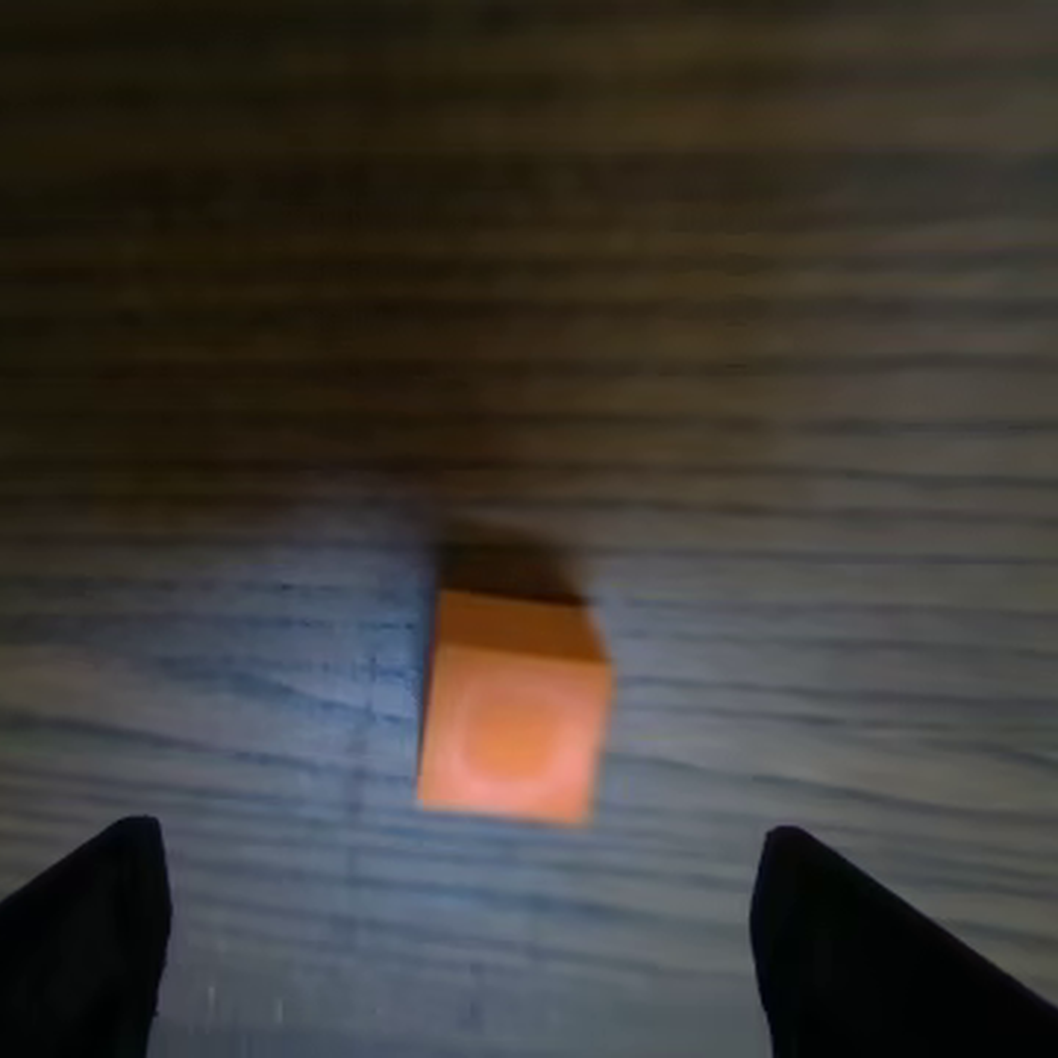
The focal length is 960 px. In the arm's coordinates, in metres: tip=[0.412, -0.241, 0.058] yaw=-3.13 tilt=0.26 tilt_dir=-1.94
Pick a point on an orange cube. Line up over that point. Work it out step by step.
Orange cube: at (518, 700)
Going straight down, the gripper lands at: (442, 725)
Offset right in the picture ≈ 0.011 m
Offset up in the picture ≈ 0.004 m
Picture right, in the arm's axes = (cos(yaw), sin(yaw)) = (cos(-3.13), sin(-3.13)) = (-1.000, -0.012)
Picture up, in the arm's axes = (-sin(yaw), cos(yaw)) = (0.012, -1.000)
Move = offset right × picture right + offset up × picture up = 0.011 × (-1.000, -0.012) + 0.004 × (0.012, -1.000) = (-0.011, -0.004) m
New position = tip + move = (0.412, -0.241) + (-0.011, -0.004) = (0.401, -0.245) m
Distance to move = √((-0.011)² + (-0.004)²) = 0.012 m
Lined up to begin with (within 0.02 m)? 0.012 < 0.02, so yes
